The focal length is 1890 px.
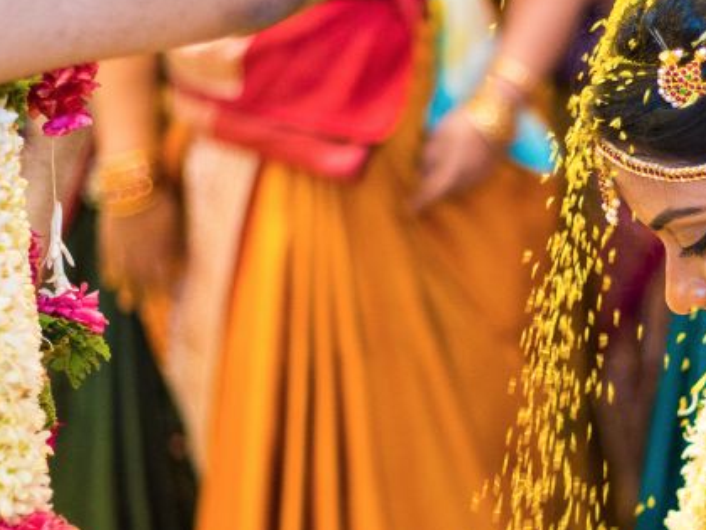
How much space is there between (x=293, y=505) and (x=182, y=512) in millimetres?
649

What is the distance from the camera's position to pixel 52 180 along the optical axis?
2.52 metres

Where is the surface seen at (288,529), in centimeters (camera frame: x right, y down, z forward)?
(-14, 56, 403)

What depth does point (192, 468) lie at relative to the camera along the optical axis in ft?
15.0

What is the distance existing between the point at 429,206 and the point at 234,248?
17.0 inches

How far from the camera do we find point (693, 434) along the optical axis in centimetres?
250

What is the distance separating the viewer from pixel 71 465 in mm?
4532

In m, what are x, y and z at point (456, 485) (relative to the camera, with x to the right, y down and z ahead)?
(0.22, 0.48, 4.10)

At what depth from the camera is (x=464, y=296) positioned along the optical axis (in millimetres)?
4111

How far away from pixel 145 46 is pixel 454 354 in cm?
241

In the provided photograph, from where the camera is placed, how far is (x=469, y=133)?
399 centimetres

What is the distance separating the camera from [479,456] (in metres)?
4.12

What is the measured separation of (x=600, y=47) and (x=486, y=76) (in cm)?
184

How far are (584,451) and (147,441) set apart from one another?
1037mm

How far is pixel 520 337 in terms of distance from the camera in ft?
13.6

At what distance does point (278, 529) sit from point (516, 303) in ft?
2.34

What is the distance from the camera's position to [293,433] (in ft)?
13.3

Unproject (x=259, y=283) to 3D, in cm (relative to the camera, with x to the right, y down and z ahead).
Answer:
(-20, 4, 407)
